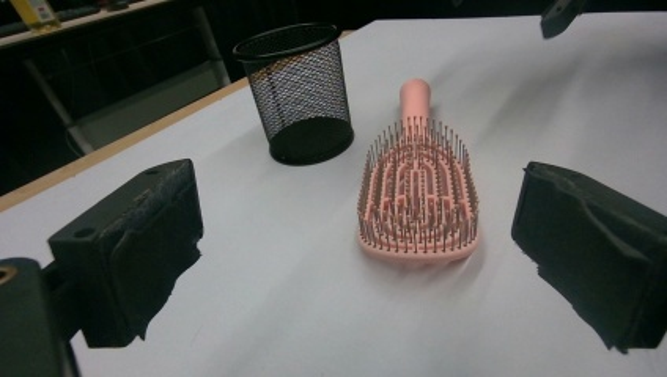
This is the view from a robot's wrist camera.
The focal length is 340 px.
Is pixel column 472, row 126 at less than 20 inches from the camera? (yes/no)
Yes.
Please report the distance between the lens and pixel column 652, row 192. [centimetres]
Somewhere near 21.2 centimetres.
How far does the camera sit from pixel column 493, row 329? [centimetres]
Its depth is about 16.1 centimetres.
